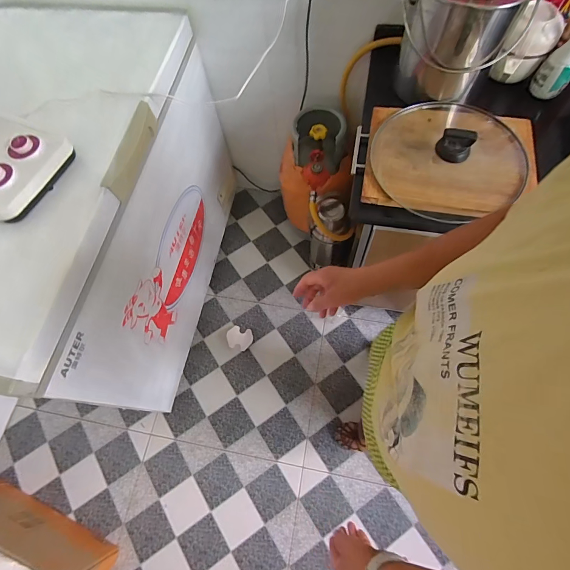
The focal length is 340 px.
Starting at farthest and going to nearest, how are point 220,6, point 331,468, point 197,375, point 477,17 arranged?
point 197,375 > point 331,468 > point 220,6 > point 477,17

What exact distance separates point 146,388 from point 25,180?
660 mm

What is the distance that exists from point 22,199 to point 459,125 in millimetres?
1009

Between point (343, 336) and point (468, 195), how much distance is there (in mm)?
814

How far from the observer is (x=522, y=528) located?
0.674ft

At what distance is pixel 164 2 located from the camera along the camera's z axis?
3.421 feet

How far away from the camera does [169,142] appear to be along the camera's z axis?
3.998 feet

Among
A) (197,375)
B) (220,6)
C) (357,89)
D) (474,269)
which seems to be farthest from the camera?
(197,375)

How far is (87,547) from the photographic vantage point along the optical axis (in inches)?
44.62

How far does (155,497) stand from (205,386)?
0.418m

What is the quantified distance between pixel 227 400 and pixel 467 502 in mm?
1218

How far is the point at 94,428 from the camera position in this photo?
1351mm

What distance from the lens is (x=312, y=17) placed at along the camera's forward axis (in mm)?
955

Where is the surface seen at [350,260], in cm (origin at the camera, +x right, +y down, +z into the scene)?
(25.3, -9.2, 131.5)

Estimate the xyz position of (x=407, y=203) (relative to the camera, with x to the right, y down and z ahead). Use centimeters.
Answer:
(27.1, -18.1, 75.7)

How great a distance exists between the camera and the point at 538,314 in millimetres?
223

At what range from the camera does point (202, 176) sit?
1375mm

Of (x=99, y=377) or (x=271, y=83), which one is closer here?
(x=99, y=377)

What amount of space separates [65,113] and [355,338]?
119.7 cm

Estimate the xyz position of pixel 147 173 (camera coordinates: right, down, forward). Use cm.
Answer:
(-46.3, -37.6, 115.6)

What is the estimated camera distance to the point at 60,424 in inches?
53.45

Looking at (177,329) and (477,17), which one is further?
(177,329)

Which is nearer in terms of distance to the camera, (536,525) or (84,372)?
(536,525)
